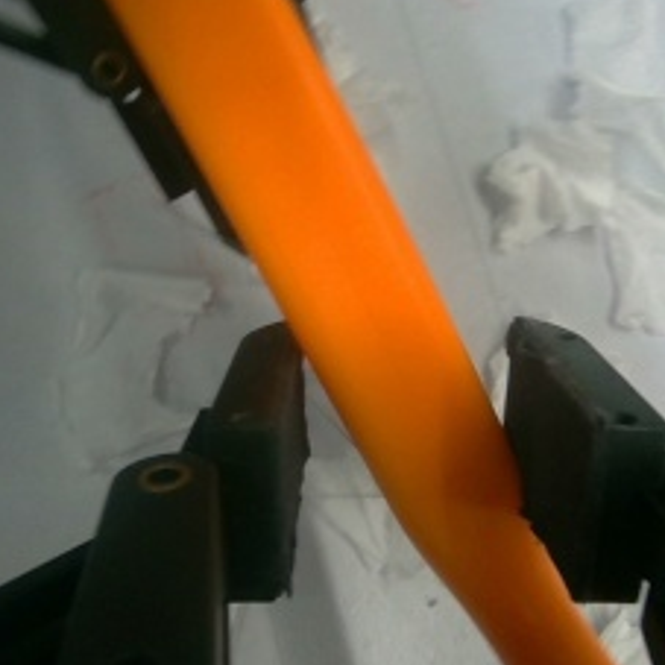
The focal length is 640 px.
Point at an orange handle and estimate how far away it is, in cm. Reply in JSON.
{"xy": [215, 36], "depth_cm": 7.7}
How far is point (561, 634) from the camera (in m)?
0.099
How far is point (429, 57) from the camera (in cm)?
22.4
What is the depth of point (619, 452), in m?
0.072
